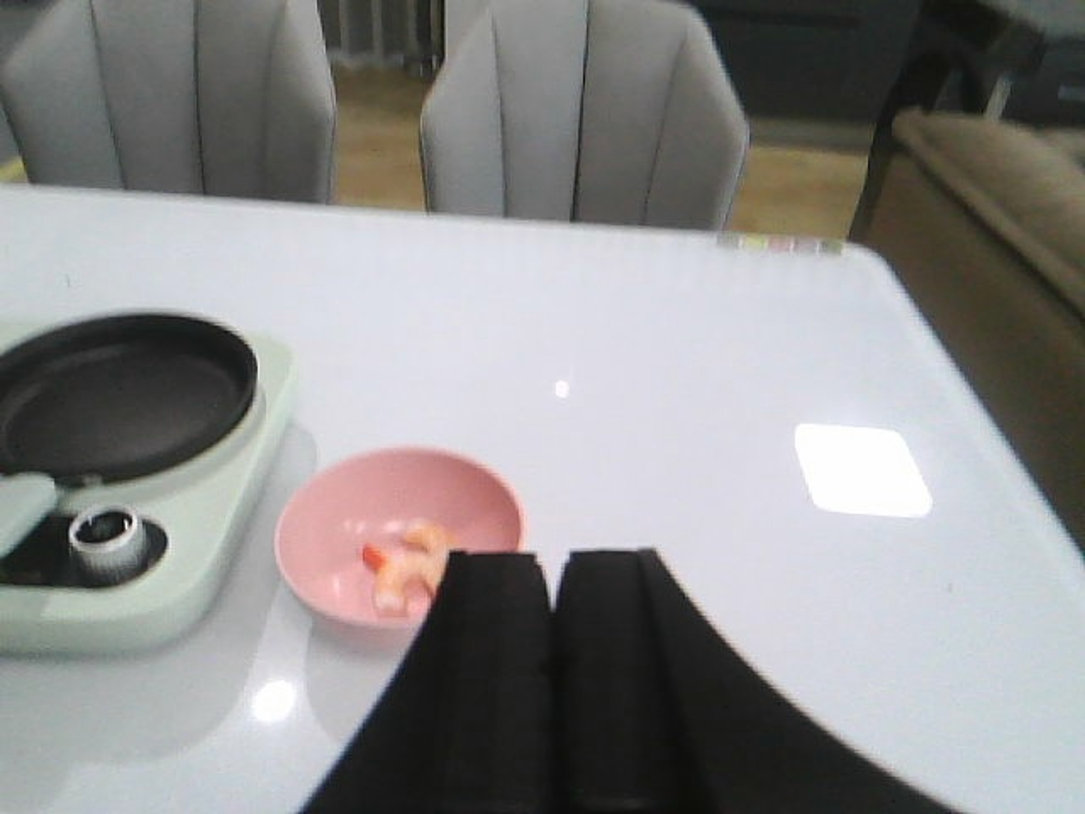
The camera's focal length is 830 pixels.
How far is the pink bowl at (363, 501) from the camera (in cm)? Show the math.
True size ≈ 12.5 cm
Edge pixels: (301, 598), (480, 464)
Size in the image = √((480 - 301)² + (598 - 464)²) = 224 px
Depth = focal length × true size / size in the image = 830 × 12.5 / 224 = 46.3 cm
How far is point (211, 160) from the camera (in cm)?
137.3
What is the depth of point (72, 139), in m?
1.28
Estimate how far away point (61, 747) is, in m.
0.41
